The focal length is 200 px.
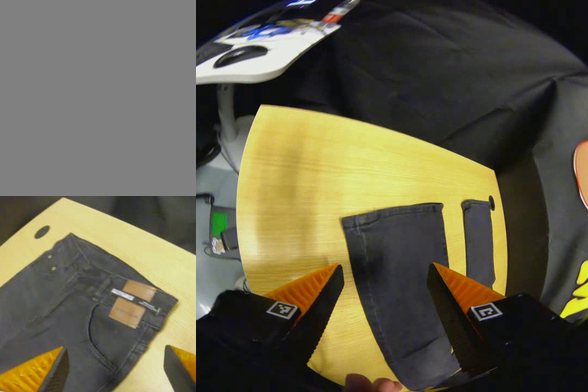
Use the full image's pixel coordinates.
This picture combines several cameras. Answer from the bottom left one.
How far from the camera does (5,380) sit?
0.306 ft

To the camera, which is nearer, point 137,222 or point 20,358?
point 20,358

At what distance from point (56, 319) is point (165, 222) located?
0.71 m

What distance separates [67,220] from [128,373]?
0.45m

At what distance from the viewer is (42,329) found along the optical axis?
0.29m

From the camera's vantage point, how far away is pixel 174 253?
278mm

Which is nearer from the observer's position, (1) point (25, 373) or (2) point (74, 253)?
(1) point (25, 373)

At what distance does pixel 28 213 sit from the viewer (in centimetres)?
58.1

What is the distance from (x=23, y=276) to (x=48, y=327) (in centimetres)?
18.4

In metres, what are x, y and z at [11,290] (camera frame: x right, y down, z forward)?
(-0.192, -0.004, 0.399)

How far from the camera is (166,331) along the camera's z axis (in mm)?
218

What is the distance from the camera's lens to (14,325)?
0.33m

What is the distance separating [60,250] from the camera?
400mm

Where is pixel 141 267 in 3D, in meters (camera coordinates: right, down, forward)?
(0.066, -0.045, 0.290)

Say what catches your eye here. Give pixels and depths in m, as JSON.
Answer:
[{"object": "waist", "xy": [118, 282], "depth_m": 0.259}, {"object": "jeans", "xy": [40, 316], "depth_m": 0.304}]

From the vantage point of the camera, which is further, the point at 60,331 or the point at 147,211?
the point at 147,211

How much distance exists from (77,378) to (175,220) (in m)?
0.77

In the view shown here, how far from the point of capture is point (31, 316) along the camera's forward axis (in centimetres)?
31.7
